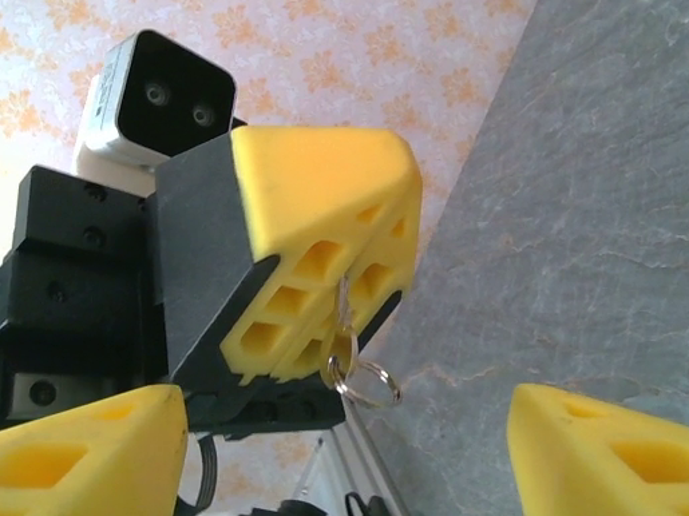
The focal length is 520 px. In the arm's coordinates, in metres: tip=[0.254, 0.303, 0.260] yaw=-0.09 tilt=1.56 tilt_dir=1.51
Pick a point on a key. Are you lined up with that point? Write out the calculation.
Key: at (347, 345)
Where the gripper would land if lowered vertically: right of the picture
Error right in the picture: about -0.015 m
Error up in the picture: about 0.036 m
Picture right, in the arm's axes = (cos(yaw), sin(yaw)) = (cos(-0.09), sin(-0.09)) = (0.996, -0.090)
Picture up, in the arm's axes = (-sin(yaw), cos(yaw)) = (0.090, 0.996)
Move = error right * picture right + error up * picture up = -0.015 * (0.996, -0.090) + 0.036 * (0.090, 0.996) = (-0.012, 0.037) m
New position = tip + move = (0.254, 0.303) + (-0.012, 0.037) = (0.242, 0.340) m
Length of the move = sqrt((-0.012)^2 + 0.037^2) = 0.039 m
Lined up (within 0.02 m)? 0.039 >= 0.02, so no
